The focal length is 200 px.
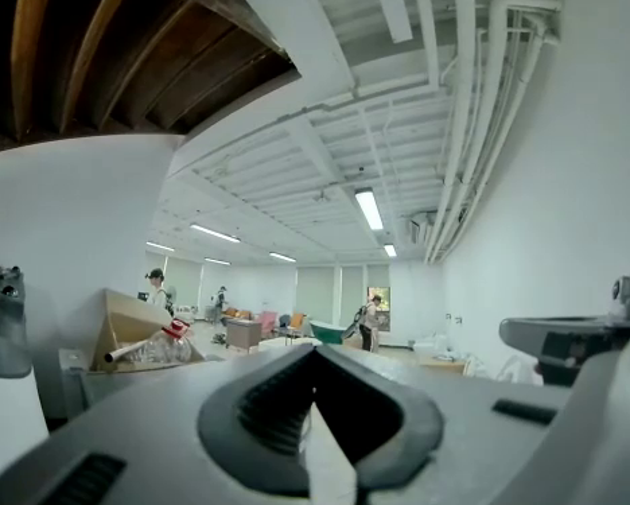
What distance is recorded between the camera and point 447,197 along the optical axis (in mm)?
1852

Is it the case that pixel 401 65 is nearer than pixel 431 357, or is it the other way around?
pixel 401 65

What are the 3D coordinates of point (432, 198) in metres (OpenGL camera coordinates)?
(1.675, 0.758, -2.582)

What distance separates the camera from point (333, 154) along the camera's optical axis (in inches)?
74.35

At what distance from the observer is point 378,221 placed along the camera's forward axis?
272.0 cm

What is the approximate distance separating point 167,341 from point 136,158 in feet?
4.452

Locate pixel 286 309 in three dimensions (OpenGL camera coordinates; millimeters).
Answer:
(-846, -1663, -5796)

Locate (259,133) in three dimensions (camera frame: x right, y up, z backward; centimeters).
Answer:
(-41.4, 87.3, -133.1)

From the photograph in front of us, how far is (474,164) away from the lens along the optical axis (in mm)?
1301

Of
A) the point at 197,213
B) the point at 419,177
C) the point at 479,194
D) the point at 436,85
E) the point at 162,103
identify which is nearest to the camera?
the point at 436,85

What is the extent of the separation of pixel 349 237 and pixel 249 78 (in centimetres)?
374.5

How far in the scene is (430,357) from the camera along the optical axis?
94.98 inches

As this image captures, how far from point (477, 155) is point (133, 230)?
2659mm

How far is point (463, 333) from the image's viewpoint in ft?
9.218

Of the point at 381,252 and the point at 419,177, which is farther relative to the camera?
the point at 381,252

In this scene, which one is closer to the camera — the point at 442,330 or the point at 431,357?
the point at 431,357

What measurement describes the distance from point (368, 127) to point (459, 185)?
110.4 cm

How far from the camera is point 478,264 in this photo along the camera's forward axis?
87.44 inches

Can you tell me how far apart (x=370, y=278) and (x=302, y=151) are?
461.7 centimetres

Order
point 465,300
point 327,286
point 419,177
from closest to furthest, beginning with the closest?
point 419,177, point 465,300, point 327,286

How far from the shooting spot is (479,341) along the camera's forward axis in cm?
205.3

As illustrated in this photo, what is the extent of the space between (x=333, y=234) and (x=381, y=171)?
2.640 metres

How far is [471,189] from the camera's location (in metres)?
1.815
